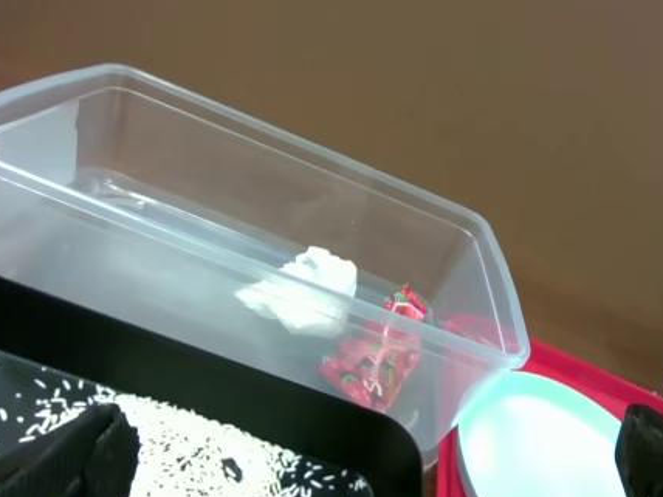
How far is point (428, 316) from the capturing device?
0.42 meters

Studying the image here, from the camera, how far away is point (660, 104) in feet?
1.70

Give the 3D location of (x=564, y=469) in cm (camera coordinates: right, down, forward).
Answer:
(16.6, 15.8, 34.2)

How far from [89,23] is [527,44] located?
1.537ft

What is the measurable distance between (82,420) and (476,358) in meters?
0.20

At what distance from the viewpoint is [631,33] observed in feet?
1.61

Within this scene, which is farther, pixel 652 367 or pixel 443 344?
pixel 652 367

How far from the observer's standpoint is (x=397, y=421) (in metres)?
0.27

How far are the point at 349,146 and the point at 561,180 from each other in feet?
0.83

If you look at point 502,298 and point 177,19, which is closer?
point 502,298

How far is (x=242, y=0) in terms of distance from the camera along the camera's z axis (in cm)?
53.1

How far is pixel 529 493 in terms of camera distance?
1.024 feet

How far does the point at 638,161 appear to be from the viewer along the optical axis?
21.67 inches

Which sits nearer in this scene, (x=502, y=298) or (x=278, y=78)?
(x=502, y=298)

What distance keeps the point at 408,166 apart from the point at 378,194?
0.20 m

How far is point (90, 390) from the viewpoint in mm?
276

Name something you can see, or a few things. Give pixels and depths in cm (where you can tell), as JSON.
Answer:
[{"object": "clear tub", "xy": [484, 282]}, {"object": "black tray", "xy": [191, 398], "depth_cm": 27.9}, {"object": "plate", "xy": [539, 460], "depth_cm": 34.1}]

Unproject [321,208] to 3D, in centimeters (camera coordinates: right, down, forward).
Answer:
(-0.7, -3.3, 42.1)
